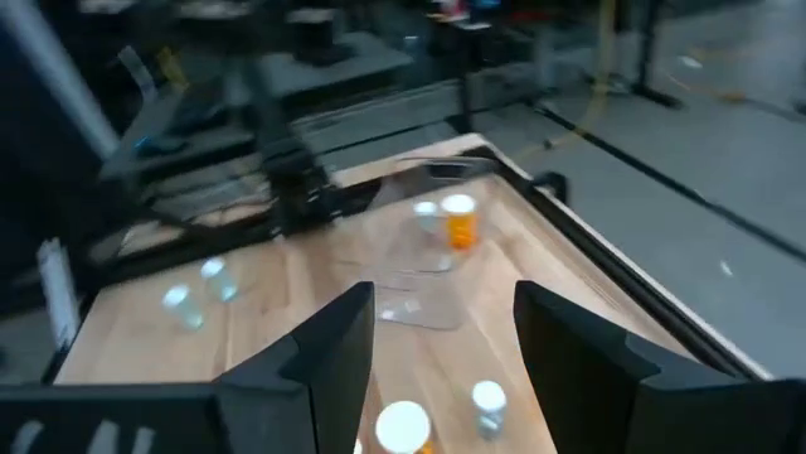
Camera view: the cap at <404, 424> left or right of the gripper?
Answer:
Pretty sure it's left.
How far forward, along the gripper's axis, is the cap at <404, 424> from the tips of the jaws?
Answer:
Around 16.6 cm to go.
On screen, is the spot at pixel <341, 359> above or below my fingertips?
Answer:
In the camera image, the spot at pixel <341, 359> is below the fingertips.
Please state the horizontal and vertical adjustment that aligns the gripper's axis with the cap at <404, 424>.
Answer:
The gripper should go 1.7 cm left and 22.1 cm down.
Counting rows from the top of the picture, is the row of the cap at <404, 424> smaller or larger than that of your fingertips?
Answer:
The row number is larger for the cap at <404, 424>.
